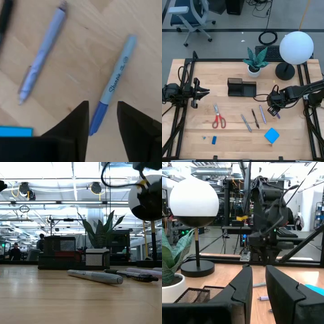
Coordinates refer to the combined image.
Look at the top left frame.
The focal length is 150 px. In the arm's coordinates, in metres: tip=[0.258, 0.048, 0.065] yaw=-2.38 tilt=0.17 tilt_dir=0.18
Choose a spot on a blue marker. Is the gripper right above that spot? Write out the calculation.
Blue marker: at (112, 87)
Where the gripper would land: (105, 80)
Error right in the image: about 0.009 m
Error up in the image: about -0.006 m
Image right, in the arm's axes = (cos(yaw), sin(yaw)) = (cos(-2.38), sin(-2.38)) = (-0.724, -0.690)
Image up, in the arm's axes = (-sin(yaw), cos(yaw)) = (0.690, -0.724)
Move = error right * image right + error up * image up = 0.009 * (-0.724, -0.690) + (-0.006) * (0.690, -0.724) = (-0.011, -0.002) m
Target = tip + move = (0.258, 0.048) + (-0.011, -0.002) = (0.247, 0.046) m
Length of the move = sqrt((-0.011)^2 + (-0.002)^2) = 0.011 m
Lined up (within 0.02 m)? 0.011 < 0.02, so yes
